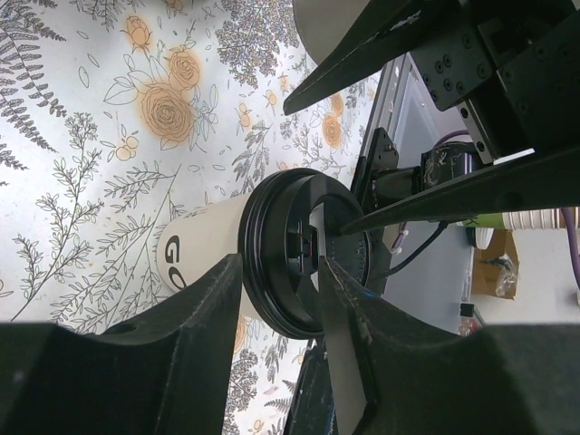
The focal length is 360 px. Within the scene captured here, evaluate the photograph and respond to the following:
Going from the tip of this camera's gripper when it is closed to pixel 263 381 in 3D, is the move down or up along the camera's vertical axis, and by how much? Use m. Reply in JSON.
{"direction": "down", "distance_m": 0.123}

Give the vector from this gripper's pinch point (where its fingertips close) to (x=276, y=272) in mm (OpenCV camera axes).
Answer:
(-1, 4, 6)

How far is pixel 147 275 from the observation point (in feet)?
0.776

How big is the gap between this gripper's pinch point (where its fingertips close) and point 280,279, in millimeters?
10

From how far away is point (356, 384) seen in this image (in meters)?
0.072

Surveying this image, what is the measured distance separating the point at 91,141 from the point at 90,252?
0.067 meters

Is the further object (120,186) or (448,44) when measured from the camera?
(120,186)

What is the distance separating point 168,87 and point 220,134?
0.055 metres

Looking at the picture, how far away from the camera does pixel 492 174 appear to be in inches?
5.43

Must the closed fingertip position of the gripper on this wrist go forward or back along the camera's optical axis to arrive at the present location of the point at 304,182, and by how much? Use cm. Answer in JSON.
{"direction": "forward", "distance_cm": 2.3}

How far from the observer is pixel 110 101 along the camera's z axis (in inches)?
8.86

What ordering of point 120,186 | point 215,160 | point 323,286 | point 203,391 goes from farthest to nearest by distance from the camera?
point 215,160
point 120,186
point 323,286
point 203,391

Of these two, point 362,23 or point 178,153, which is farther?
point 178,153

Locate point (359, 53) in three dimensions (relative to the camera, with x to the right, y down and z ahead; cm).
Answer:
(3.5, -7.7, 16.2)

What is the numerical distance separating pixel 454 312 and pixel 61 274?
757 mm

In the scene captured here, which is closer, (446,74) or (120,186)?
(446,74)

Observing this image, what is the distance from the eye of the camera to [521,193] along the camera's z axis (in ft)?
0.436

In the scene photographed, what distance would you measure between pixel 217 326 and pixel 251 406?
239 mm

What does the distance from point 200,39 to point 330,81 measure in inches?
6.20

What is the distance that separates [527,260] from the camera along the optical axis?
2.172 m

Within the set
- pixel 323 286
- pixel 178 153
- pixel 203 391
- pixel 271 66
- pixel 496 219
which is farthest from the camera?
pixel 496 219

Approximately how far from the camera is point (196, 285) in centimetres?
10.7

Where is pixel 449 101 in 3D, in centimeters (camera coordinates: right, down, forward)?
(8.7, -6.3, 18.5)

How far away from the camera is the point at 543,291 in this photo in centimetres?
205.5

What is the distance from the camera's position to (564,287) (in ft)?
6.629

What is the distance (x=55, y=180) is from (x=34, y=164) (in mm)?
13

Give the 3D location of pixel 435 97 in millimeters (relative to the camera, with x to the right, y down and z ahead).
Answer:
(84, -68, 195)
